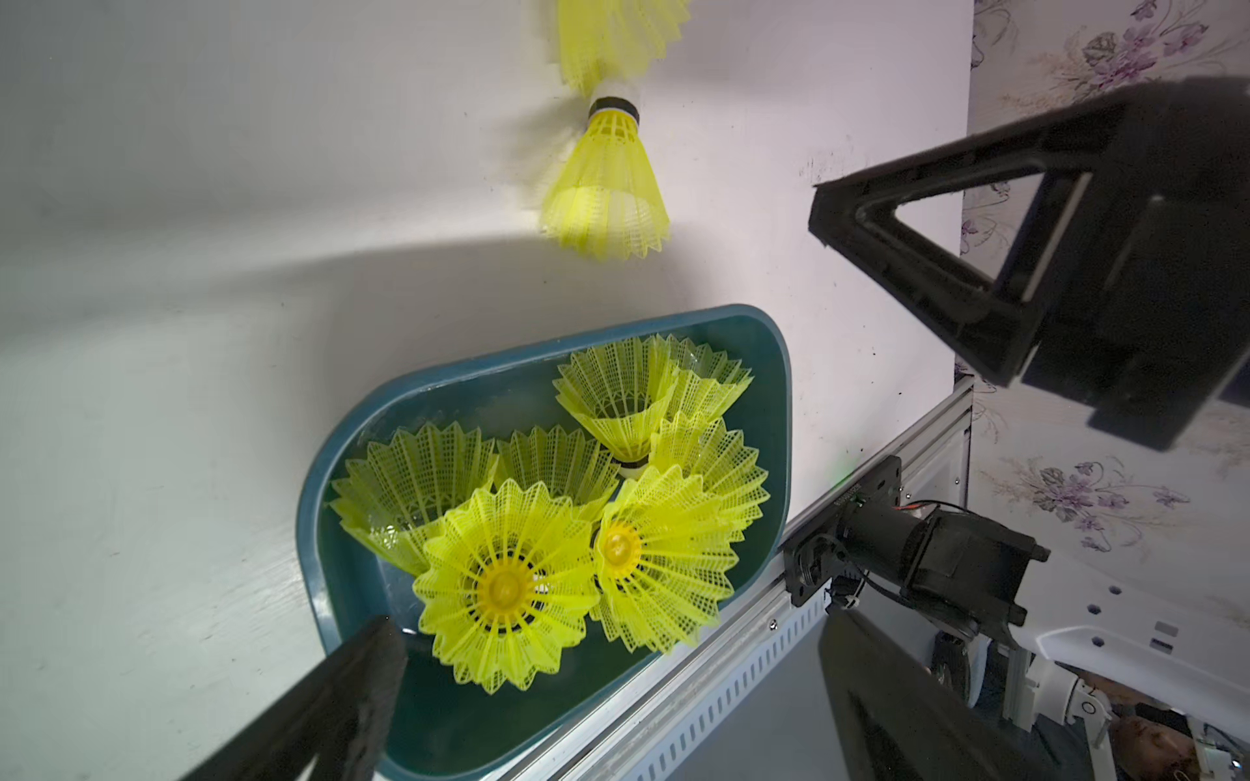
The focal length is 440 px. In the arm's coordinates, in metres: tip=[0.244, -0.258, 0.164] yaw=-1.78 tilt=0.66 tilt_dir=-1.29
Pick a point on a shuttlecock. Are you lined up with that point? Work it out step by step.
Shuttlecock: pixel (605, 215)
Where the gripper would land if it went straight down: (485, 488)
Offset right in the picture ≈ 0.071 m
Offset up in the picture ≈ 0.104 m
Picture right, in the arm's axes = (cos(yaw), sin(yaw)) = (cos(-1.78), sin(-1.78)) = (-0.208, -0.978)
Picture up, in the arm's axes = (-sin(yaw), cos(yaw)) = (0.978, -0.208)
Move = offset right × picture right + offset up × picture up = 0.071 × (-0.208, -0.978) + 0.104 × (0.978, -0.208) = (0.087, -0.091) m
New position = tip + move = (0.244, -0.258) + (0.087, -0.091) = (0.331, -0.349) m
Length of the move = √(0.087² + (-0.091)²) = 0.126 m
Lined up (within 0.02 m)? 0.126 ≥ 0.02, so no
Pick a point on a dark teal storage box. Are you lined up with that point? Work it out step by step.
Dark teal storage box: pixel (458, 730)
Where the gripper would land if it went straight down: (485, 488)
Offset right in the picture ≈ -0.013 m
Offset up in the picture ≈ -0.107 m
Picture right, in the arm's axes = (cos(yaw), sin(yaw)) = (cos(-1.78), sin(-1.78)) = (-0.208, -0.978)
Picture up, in the arm's axes = (-sin(yaw), cos(yaw)) = (0.978, -0.208)
Move = offset right × picture right + offset up × picture up = -0.013 × (-0.208, -0.978) + (-0.107) × (0.978, -0.208) = (-0.102, 0.035) m
New position = tip + move = (0.244, -0.258) + (-0.102, 0.035) = (0.142, -0.223) m
Length of the move = √((-0.102)² + 0.035²) = 0.108 m
Lined up (within 0.02 m)? 0.108 ≥ 0.02, so no
